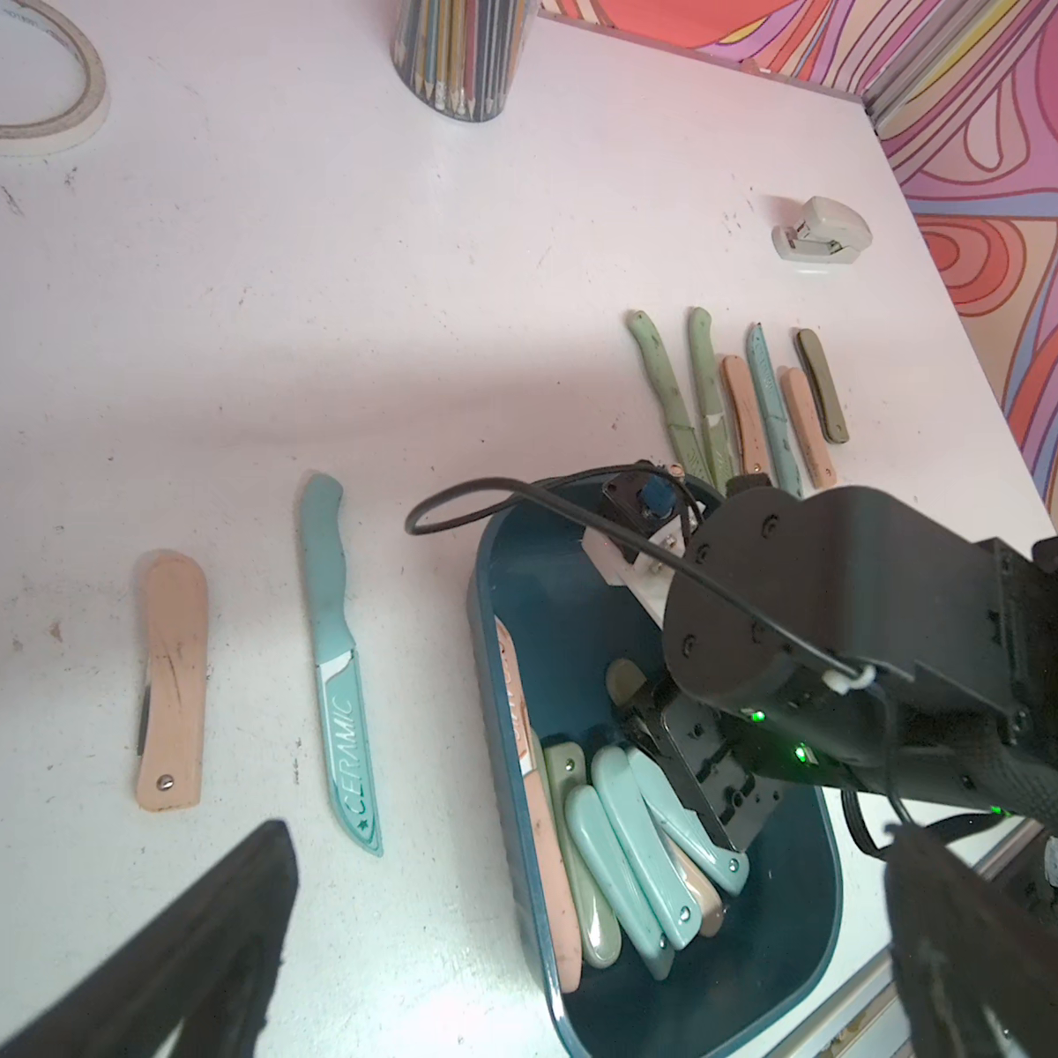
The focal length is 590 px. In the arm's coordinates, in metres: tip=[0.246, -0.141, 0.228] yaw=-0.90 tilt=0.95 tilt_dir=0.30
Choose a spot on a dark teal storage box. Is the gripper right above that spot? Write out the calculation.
Dark teal storage box: at (747, 975)
Going straight down, the gripper lands at: (375, 809)
Gap right in the picture ~ 0.175 m
Gap up in the picture ~ -0.071 m
Picture right, in the arm's axes = (cos(yaw), sin(yaw)) = (cos(-0.90), sin(-0.90)) = (0.622, -0.783)
Picture up, in the arm's axes = (-sin(yaw), cos(yaw)) = (0.783, 0.622)
Move = gap right * picture right + gap up * picture up = 0.175 * (0.622, -0.783) + (-0.071) * (0.783, 0.622) = (0.053, -0.181) m
Target = tip + move = (0.246, -0.141) + (0.053, -0.181) = (0.299, -0.322) m
Length of the move = sqrt(0.053**2 + (-0.181)**2) = 0.189 m
Lined up (within 0.02 m)? 0.189 >= 0.02, so no
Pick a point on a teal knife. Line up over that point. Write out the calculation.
Teal knife: at (317, 512)
Going straight down, the gripper lands at: (375, 809)
Gap right in the picture ~ -0.044 m
Gap up in the picture ~ 0.127 m
Picture right, in the arm's axes = (cos(yaw), sin(yaw)) = (cos(-0.90), sin(-0.90)) = (0.622, -0.783)
Picture up, in the arm's axes = (-sin(yaw), cos(yaw)) = (0.783, 0.622)
Move = gap right * picture right + gap up * picture up = -0.044 * (0.622, -0.783) + 0.127 * (0.783, 0.622) = (0.072, 0.113) m
Target = tip + move = (0.246, -0.141) + (0.072, 0.113) = (0.318, -0.028) m
Length of the move = sqrt(0.072**2 + 0.113**2) = 0.134 m
Lined up before moving (within 0.02 m)? 0.134 >= 0.02, so no
